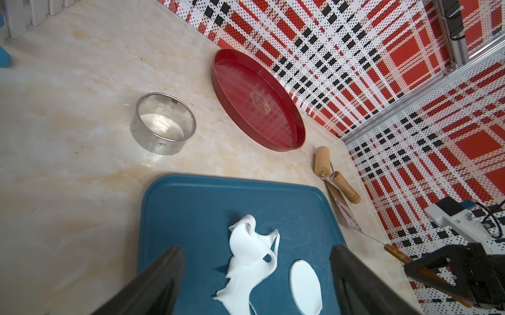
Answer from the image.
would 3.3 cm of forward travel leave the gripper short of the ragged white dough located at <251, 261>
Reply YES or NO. YES
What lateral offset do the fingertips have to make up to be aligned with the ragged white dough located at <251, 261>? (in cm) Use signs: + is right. -0.4
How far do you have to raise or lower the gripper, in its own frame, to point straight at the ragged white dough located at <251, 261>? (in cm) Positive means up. -12.0
